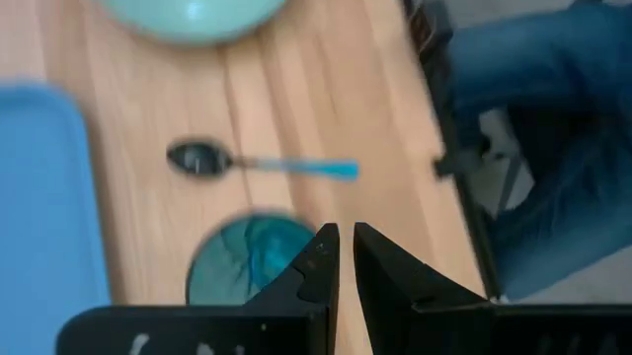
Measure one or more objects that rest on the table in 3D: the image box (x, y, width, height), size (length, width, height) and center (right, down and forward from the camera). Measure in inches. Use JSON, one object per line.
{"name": "spoon with blue handle", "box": [167, 139, 192, 42], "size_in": [7.8, 1.4, 0.9], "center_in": [-2.1, -0.7, 13.5]}

